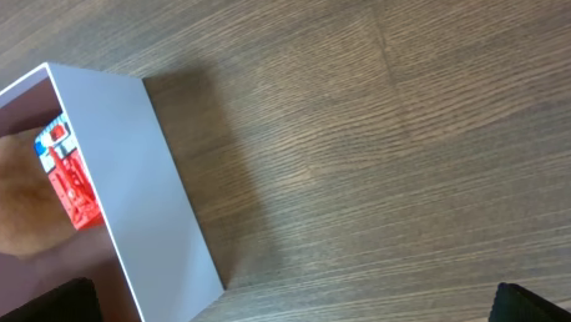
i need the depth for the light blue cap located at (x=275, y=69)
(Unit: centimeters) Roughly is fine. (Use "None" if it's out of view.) None
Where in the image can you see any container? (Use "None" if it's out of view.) (x=168, y=204)
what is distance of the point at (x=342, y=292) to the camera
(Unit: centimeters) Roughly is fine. about 30 centimeters
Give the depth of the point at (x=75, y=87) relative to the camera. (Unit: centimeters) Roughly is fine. about 27 centimeters
